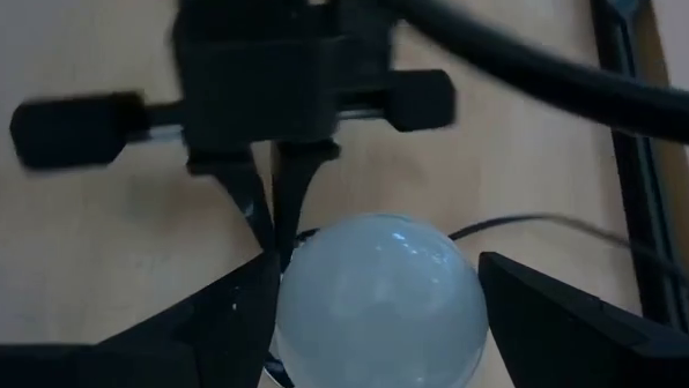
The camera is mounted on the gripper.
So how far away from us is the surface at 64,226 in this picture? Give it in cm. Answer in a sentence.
The surface at 64,226 is at a depth of 21.2 centimeters.
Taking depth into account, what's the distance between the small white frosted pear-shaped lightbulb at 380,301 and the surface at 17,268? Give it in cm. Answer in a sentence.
Between the small white frosted pear-shaped lightbulb at 380,301 and the surface at 17,268, the distance is 21.8 centimeters.
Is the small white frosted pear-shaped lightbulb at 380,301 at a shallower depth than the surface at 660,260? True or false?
True.
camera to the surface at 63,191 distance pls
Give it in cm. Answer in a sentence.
The distance from the camera to the surface at 63,191 is 21.7 centimeters.
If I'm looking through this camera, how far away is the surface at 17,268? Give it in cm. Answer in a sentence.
The surface at 17,268 appears at a camera distance of 20.2 centimeters.
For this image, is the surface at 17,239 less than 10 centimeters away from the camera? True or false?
False.
